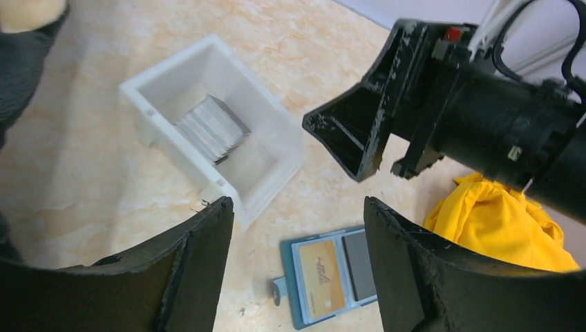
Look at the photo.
Question: How far is the yellow card at pixel (324, 292) from the end effector fingertips (mm)?
Answer: 262 mm.

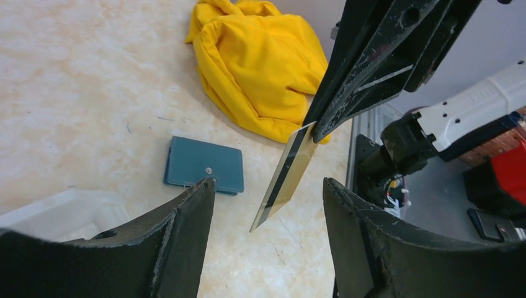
Question: How far is the thin credit card at pixel (300, 147) from the end effector fingertips (mm)?
Answer: 30 mm.

